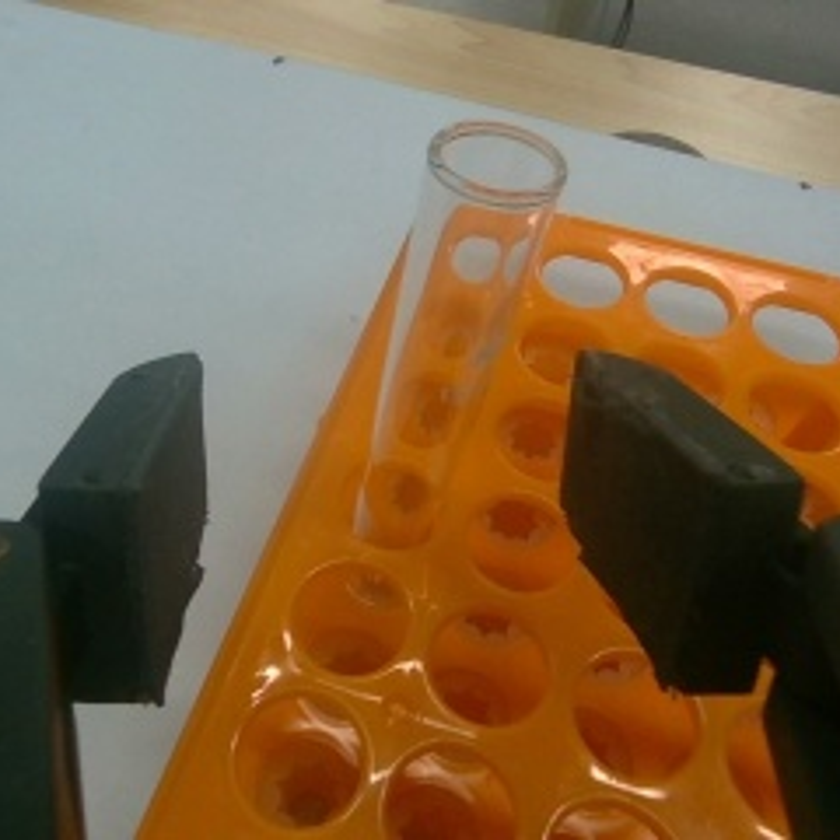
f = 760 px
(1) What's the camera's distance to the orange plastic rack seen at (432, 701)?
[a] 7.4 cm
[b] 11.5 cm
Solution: [b]
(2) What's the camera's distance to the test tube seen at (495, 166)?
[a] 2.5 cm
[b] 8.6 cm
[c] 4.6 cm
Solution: [b]
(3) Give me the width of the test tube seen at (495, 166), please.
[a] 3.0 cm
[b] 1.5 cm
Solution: [b]
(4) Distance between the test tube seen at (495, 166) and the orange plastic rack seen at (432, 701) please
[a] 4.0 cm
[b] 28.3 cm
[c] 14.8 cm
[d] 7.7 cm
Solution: [d]
